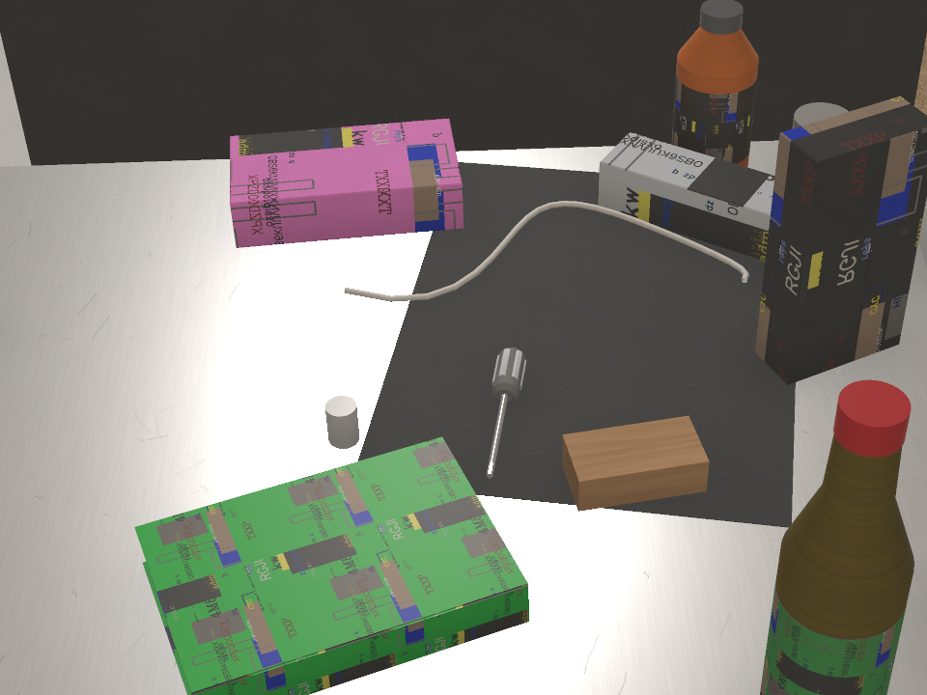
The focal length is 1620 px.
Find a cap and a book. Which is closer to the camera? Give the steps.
Cap: pixel (342, 422), depth ≈ 99.0 cm
Book: pixel (331, 576), depth ≈ 88.1 cm
Comparison: 88.1 < 99.0
Closer to the camera: book
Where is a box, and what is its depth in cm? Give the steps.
Pixel: (344, 182)
Edge pixels: (230, 192), (459, 173)
Size in pixels = sqrt((459 - 230)^2 + (192 - 173)^2) = 230 px
True size ≈ 16.5 cm
Distance from the camera = focal length * true size / size in pixels = 1620 * 16.5 / 230 = 116.2 cm
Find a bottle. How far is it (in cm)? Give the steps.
Pixel: (846, 560)
Edge pixels: (785, 532), (911, 551)
Size in pixels = sqrt((911 - 785)^2 + (551 - 532)^2) = 127 px
True size ≈ 5.6 cm
Distance from the camera = focal length * true size / size in pixels = 1620 * 5.6 / 127 = 71.4 cm
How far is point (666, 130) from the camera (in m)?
1.639
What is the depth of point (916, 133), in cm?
95.3
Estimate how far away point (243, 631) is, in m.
0.853
